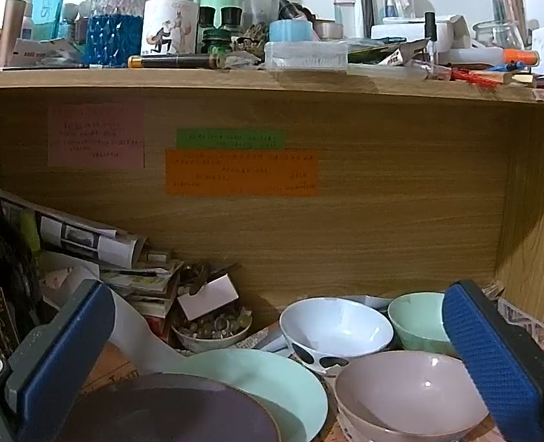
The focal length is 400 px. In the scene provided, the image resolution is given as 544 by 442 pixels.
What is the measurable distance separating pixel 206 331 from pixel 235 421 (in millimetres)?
155

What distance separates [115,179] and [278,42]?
33.1cm

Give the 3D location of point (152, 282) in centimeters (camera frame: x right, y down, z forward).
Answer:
(-13.4, 7.2, 43.4)

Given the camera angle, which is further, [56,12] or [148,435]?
[56,12]

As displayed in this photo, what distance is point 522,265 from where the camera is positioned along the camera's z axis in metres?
0.518

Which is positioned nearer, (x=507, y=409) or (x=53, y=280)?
(x=507, y=409)

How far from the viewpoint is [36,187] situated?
499 mm

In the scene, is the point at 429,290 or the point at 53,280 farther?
the point at 429,290

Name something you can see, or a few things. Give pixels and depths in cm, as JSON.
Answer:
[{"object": "cluttered shelf", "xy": [267, 82], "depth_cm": 29.0}, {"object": "mint plate", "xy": [279, 392], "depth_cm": 42.0}, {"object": "pink bowl", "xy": [408, 395], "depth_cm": 39.0}, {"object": "mint bowl", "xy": [417, 320], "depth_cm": 54.5}]

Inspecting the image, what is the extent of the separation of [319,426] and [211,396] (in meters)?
0.108

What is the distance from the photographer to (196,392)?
0.369 metres

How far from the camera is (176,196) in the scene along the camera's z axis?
1.716 ft

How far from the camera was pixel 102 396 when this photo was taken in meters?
0.343

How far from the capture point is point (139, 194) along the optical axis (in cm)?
51.7

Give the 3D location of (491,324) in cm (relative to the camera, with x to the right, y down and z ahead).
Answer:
(5.2, 2.6, 8.3)

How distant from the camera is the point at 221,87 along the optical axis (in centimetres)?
28.8

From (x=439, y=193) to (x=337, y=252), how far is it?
0.176 m

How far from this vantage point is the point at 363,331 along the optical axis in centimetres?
51.1
